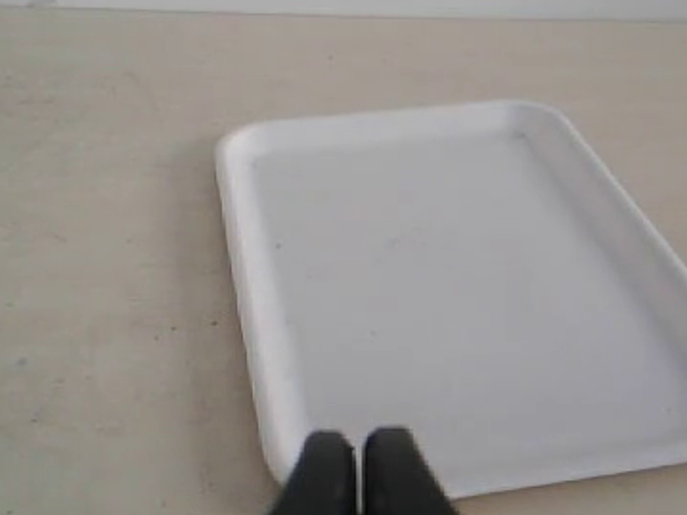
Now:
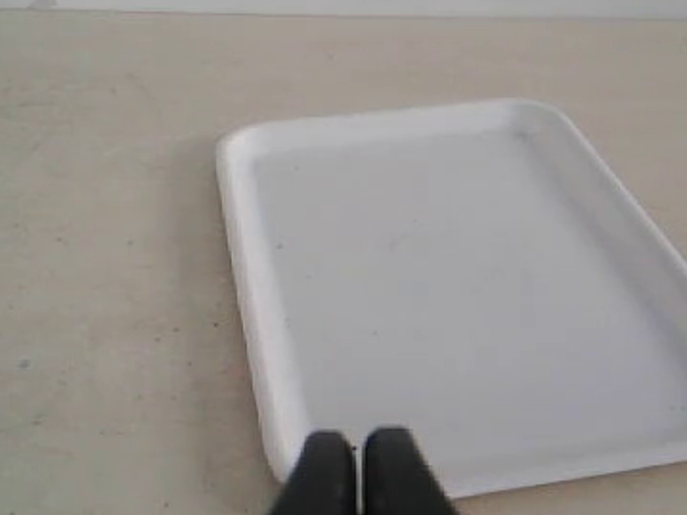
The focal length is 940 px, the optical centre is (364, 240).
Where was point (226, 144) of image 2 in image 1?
[226, 143]
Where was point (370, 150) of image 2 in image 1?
[369, 150]
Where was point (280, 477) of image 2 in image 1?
[279, 477]
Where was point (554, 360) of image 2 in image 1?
[552, 362]
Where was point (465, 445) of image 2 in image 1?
[464, 445]
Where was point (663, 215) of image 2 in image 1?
[661, 217]
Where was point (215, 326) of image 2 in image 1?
[213, 325]
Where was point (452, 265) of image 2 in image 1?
[451, 265]
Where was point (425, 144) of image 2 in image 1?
[425, 145]
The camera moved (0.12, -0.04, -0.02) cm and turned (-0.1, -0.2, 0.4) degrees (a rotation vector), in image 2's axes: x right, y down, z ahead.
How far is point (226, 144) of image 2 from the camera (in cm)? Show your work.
Same point in image 1: (226, 143)
Lens distortion: small
Corrected for the turn = (226, 143) rotated by (0.1, 0.2, -0.4) degrees = (229, 142)
Parallax in x = 229 - 226 = 3 px, too small to triangulate
Depth ≈ 51.0 cm
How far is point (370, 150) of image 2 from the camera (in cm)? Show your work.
Same point in image 1: (369, 150)
Lens distortion: small
Corrected for the turn = (369, 150) rotated by (0.1, 0.2, -0.4) degrees = (372, 148)
Parallax in x = 372 - 370 = 2 px, too small to triangulate
Depth ≈ 52.6 cm
